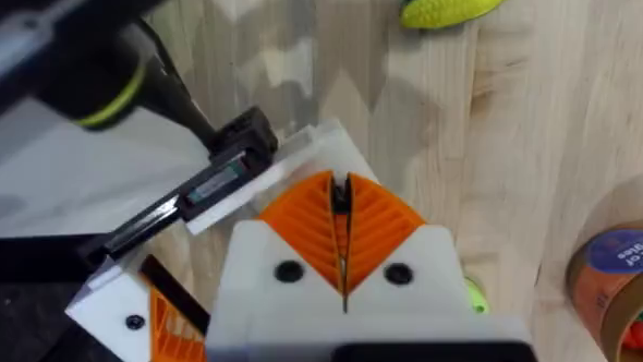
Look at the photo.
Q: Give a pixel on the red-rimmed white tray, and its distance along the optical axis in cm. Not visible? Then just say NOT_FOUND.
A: NOT_FOUND
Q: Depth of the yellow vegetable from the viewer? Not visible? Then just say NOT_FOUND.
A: That's 29.1 centimeters.
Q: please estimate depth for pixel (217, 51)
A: About 34.0 centimeters.
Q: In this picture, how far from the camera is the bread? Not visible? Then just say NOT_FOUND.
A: NOT_FOUND
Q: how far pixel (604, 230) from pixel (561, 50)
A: Somewhere around 19.1 centimeters.
